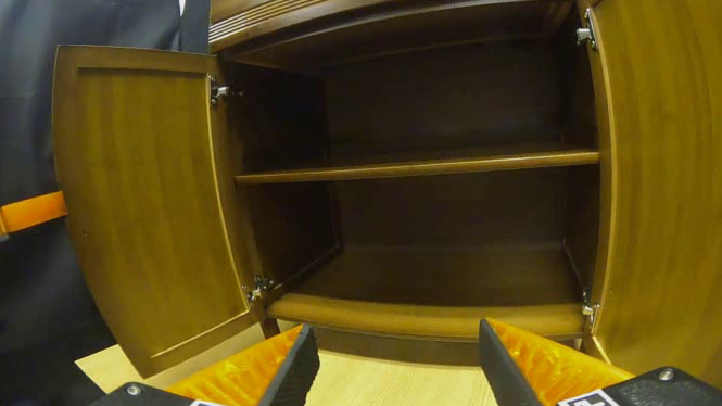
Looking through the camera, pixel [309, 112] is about 32.9 in away.
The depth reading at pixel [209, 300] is 21.3 in.
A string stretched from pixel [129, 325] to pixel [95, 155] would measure 10.8 in.
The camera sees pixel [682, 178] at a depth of 7.2 in.
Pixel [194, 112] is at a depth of 20.7 in.
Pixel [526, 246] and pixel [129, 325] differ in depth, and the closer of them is pixel [129, 325].
